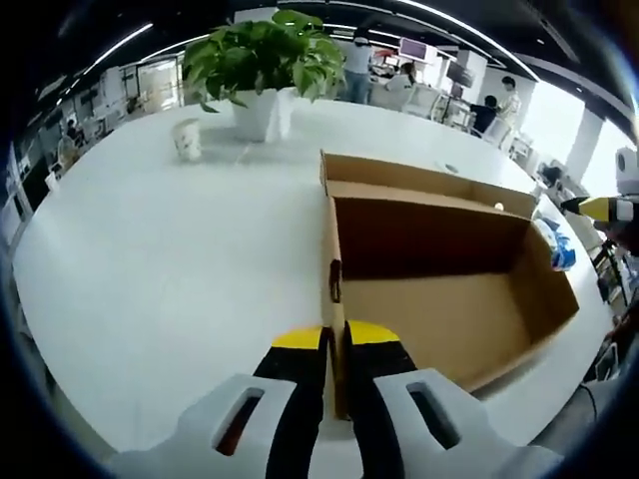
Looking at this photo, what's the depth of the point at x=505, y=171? ~0.598 m
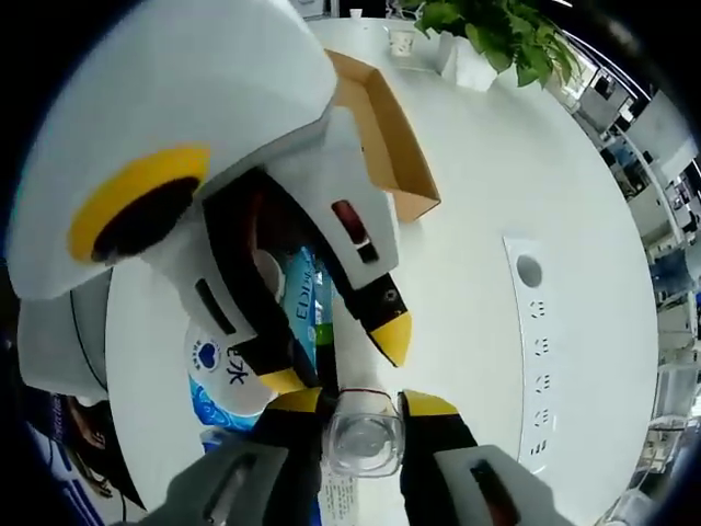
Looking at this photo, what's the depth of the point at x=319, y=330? ~0.188 m
